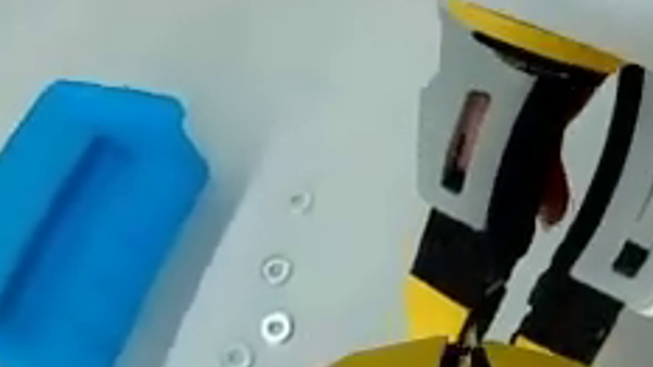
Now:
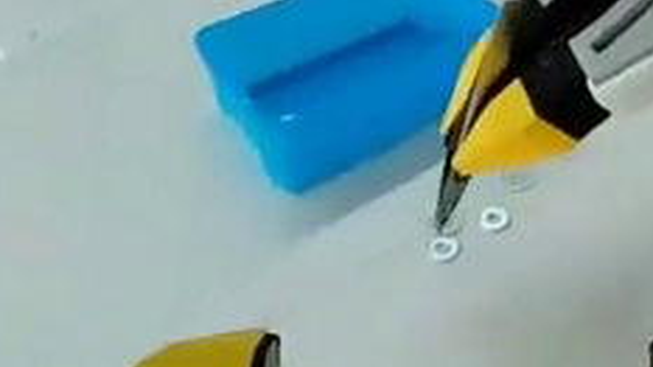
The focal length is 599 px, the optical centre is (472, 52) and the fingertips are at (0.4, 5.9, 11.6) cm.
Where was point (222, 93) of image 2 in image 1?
out of view
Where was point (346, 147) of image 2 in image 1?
[108, 327]
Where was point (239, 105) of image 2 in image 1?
out of view
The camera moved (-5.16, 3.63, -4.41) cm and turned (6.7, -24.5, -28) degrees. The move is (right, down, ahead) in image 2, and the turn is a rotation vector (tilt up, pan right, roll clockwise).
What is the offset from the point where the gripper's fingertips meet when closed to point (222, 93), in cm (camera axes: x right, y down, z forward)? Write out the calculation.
Same point in image 1: out of view, so can't triangulate
Depth ≈ 32.4 cm
Right of the camera ≈ -14.4 cm
Down from the camera ≈ 2.4 cm
From the fingertips = (right, down, depth) − fingertips = (-14.4, 2.4, 32.4) − (0.4, 5.9, 11.6) = (-14.8, -3.5, 20.8) cm
If I closed now, would that point be between the fingertips? no
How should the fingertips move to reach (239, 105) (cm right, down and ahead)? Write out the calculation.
Same point in image 1: out of view, so can't triangulate
Depth ≈ 29.8 cm
Right of the camera ≈ -12.3 cm
Down from the camera ≈ 2.8 cm
From the fingertips = (right, down, depth) − fingertips = (-12.3, 2.8, 29.8) − (0.4, 5.9, 11.6) = (-12.7, -3.1, 18.2) cm
If I closed now, would that point be between the fingertips? no
